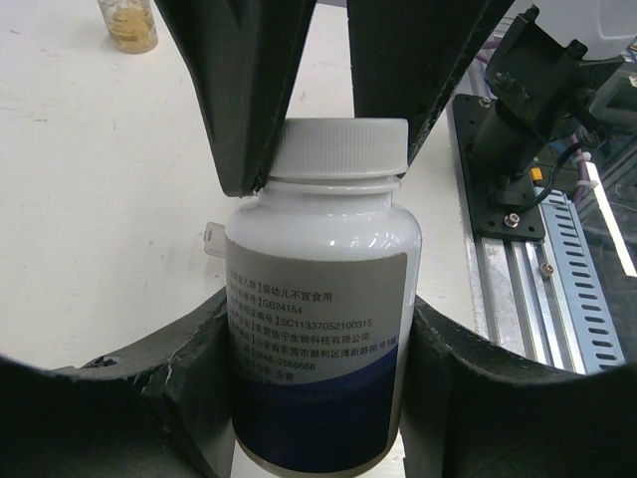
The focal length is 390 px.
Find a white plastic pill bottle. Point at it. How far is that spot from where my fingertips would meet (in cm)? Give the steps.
Where the fingertips would meet: pixel (319, 290), depth ≈ 14.9 cm
White plastic pill bottle: pixel (323, 251), depth ≈ 8.0 cm
Forward = object depth - fingertip depth = 8.0 - 14.9 = -6.9 cm
Right of the fingertips ≈ 0.1 cm
Down from the fingertips ≈ -1.6 cm
Distance = √(forward² + right² + down²) = √((-6.9)² + 0.1² + (-1.6)²) = 7.1 cm
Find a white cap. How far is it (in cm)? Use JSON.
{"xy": [323, 148], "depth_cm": 8.0}
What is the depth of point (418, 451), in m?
0.098
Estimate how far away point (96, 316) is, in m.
0.284
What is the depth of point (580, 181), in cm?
42.3
